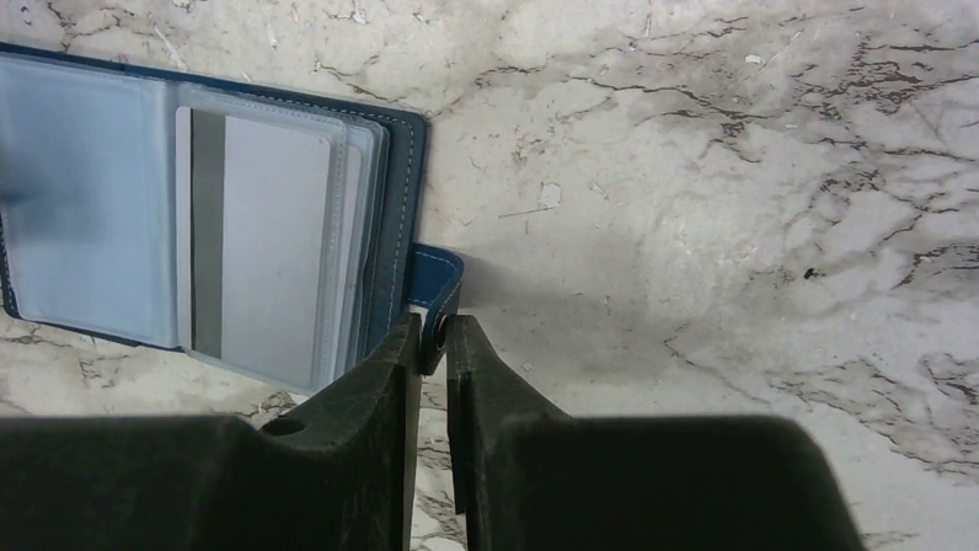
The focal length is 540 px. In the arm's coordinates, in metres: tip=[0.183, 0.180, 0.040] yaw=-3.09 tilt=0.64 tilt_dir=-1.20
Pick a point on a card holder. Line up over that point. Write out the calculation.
Card holder: at (202, 197)
Spot straight below the gripper: (453, 301)
Offset right in the image ~ -0.083 m
Offset up in the image ~ 0.030 m
Image right, in the arm's axes = (cos(yaw), sin(yaw)) = (cos(-3.09), sin(-3.09)) = (-0.999, -0.052)
Image up, in the arm's axes = (-sin(yaw), cos(yaw)) = (0.052, -0.999)
Move = offset right * image right + offset up * image up = -0.083 * (-0.999, -0.052) + 0.030 * (0.052, -0.999) = (0.084, -0.026) m
New position = tip + move = (0.183, 0.180) + (0.084, -0.026) = (0.267, 0.154) m
Distance to move = sqrt(0.084**2 + (-0.026)**2) = 0.088 m
Lined up to begin with (within 0.02 m)? 0.088 >= 0.02, so no
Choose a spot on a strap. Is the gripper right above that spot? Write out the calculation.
Strap: at (437, 267)
Spot straight below the gripper: (453, 301)
Offset right in the image ~ -0.007 m
Offset up in the image ~ 0.009 m
Image right, in the arm's axes = (cos(yaw), sin(yaw)) = (cos(-3.09), sin(-3.09)) = (-0.999, -0.052)
Image up, in the arm's axes = (-sin(yaw), cos(yaw)) = (0.052, -0.999)
Move = offset right * image right + offset up * image up = -0.007 * (-0.999, -0.052) + 0.009 * (0.052, -0.999) = (0.007, -0.009) m
New position = tip + move = (0.183, 0.180) + (0.007, -0.009) = (0.190, 0.171) m
Distance to move = sqrt(0.007**2 + (-0.009)**2) = 0.011 m
Lined up (within 0.02 m)? 0.011 < 0.02, so yes
